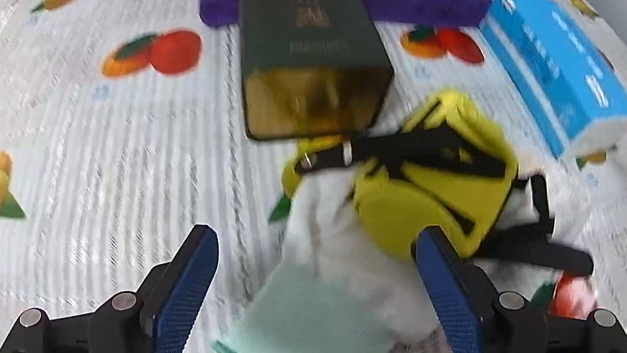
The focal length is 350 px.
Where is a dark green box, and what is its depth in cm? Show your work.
Location: (315, 62)
Edge pixels: (241, 50), (382, 44)
Apparent size = √((382 - 241)² + (50 - 44)²) = 141 px
Actual size ≈ 7.5 cm
Depth = focal length × actual size / apparent size = 350 × 7.5 / 141 = 18.6 cm
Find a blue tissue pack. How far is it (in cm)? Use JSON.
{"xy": [583, 108], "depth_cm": 19.8}
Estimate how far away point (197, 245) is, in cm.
9.9
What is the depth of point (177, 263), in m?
0.089
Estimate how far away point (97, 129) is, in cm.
20.3
